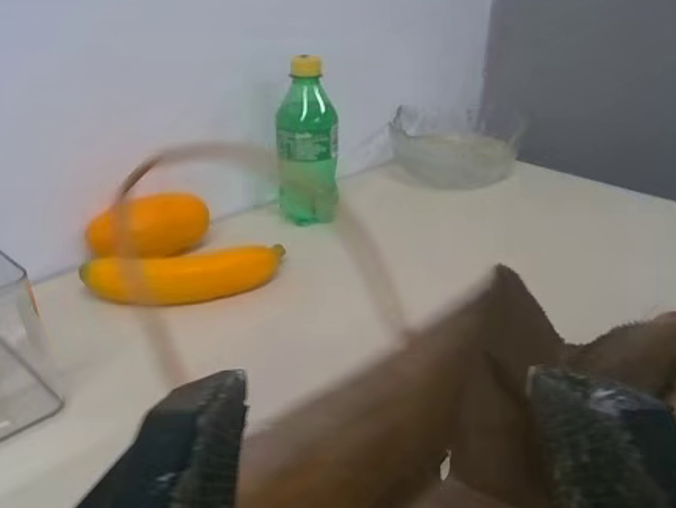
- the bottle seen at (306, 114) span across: 6 centimetres.
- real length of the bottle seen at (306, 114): 17 centimetres.
